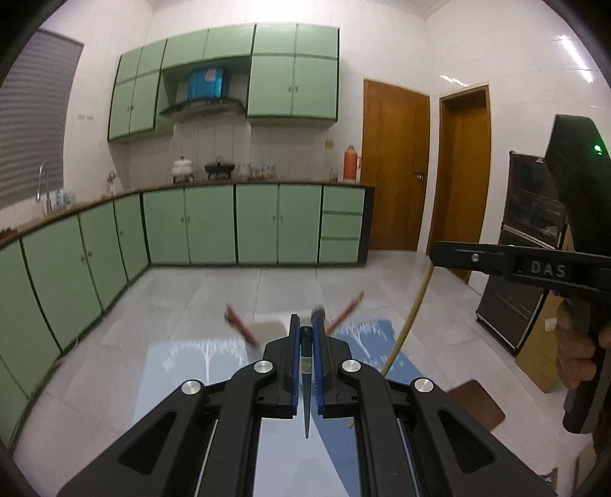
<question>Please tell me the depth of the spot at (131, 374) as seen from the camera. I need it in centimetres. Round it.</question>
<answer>83 cm</answer>
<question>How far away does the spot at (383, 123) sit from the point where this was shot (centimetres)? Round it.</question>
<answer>220 cm</answer>
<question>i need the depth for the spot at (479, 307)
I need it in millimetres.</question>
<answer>1325 mm</answer>
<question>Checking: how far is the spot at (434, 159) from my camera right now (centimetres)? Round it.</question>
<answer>232 cm</answer>
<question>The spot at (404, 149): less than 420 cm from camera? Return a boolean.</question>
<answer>true</answer>
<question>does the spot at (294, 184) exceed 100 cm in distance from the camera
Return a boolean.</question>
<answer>true</answer>
